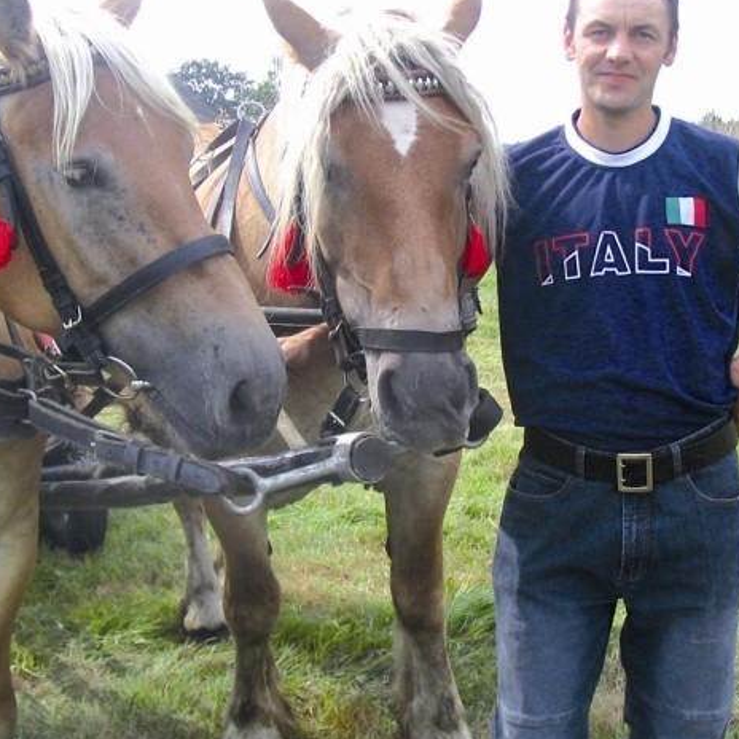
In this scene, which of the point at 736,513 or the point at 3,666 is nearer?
the point at 736,513

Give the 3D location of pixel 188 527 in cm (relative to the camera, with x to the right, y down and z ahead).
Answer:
(-75, 65, 419)

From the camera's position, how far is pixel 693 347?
2.05m

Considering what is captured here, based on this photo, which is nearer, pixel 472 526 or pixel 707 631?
pixel 707 631

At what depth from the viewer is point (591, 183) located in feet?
6.88

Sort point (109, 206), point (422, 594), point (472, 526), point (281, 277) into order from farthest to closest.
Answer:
point (472, 526) > point (422, 594) > point (281, 277) > point (109, 206)

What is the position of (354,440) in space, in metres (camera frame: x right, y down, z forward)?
(-0.03, 0.14, 2.03)

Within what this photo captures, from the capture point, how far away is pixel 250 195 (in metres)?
2.77

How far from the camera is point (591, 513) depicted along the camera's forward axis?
82.4 inches

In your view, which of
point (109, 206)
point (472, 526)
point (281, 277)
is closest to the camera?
point (109, 206)

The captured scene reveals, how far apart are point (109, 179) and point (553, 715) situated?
1447 millimetres

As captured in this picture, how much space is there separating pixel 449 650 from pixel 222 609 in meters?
0.93

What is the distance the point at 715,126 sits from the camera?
600 inches

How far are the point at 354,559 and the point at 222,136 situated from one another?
2.10 metres

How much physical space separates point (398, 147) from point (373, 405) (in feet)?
1.79

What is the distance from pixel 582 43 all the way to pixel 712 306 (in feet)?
2.03

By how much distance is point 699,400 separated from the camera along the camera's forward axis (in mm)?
2064

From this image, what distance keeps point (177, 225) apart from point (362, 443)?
0.57 metres

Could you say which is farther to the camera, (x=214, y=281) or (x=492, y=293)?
(x=492, y=293)

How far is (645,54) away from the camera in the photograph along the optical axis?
6.71ft

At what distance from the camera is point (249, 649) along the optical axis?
3.19m

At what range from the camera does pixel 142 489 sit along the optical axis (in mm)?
2655

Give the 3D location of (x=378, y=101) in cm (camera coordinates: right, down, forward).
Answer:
(2, -58, 213)
